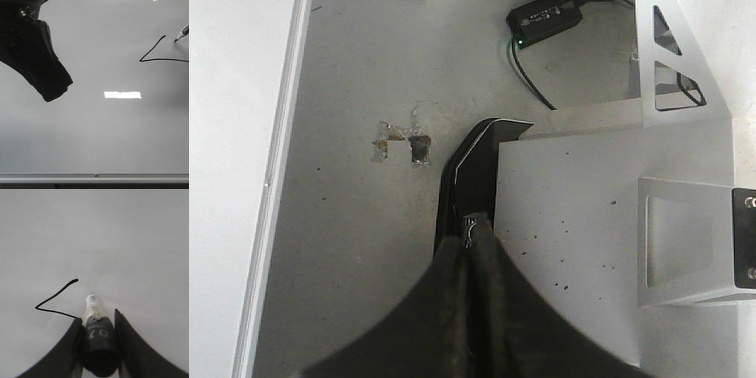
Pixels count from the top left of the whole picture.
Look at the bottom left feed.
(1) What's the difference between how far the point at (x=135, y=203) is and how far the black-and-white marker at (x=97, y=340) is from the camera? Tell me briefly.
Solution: The point at (x=135, y=203) sits 0.096 metres further back.
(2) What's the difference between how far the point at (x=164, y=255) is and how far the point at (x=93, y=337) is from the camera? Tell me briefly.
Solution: The point at (x=164, y=255) sits 0.102 metres further back.
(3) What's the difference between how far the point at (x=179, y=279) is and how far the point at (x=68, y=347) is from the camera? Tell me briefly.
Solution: The point at (x=179, y=279) sits 0.116 metres further back.
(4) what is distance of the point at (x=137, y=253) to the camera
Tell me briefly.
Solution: About 0.203 metres.
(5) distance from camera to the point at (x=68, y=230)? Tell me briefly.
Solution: Around 0.213 metres.
